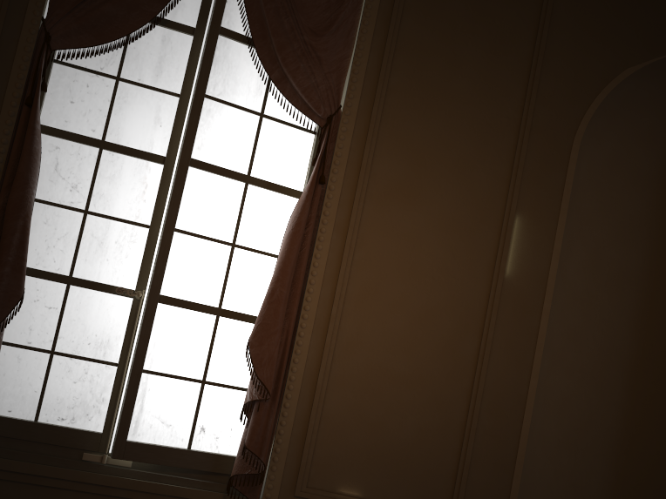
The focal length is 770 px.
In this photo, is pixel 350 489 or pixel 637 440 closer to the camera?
pixel 350 489

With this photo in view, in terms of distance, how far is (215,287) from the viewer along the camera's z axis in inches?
137

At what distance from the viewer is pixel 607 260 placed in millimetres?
3593

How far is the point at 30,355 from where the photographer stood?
3.30 meters

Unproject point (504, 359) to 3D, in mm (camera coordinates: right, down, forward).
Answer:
(727, 467, 3265)

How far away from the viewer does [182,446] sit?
3362 millimetres

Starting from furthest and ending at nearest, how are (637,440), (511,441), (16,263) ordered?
(637,440), (511,441), (16,263)

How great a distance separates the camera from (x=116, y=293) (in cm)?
341

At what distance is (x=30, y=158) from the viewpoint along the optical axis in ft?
9.97

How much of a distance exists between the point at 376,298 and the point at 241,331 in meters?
0.64

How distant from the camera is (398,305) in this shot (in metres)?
3.36

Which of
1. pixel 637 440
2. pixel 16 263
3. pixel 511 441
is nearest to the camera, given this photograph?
pixel 16 263

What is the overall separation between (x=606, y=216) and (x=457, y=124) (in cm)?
83

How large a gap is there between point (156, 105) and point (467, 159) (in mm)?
1424

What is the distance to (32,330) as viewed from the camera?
3.31 m

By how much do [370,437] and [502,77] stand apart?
1.70m

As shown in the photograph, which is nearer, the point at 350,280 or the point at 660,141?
the point at 350,280

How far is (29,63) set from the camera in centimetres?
316

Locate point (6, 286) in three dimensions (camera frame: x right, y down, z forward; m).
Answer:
(-1.24, 0.14, 2.94)

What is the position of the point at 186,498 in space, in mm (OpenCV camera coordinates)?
(-649, 1108, 3381)

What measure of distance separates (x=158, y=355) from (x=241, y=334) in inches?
15.2

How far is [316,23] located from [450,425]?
73.9 inches

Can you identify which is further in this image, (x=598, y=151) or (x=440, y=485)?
(x=598, y=151)
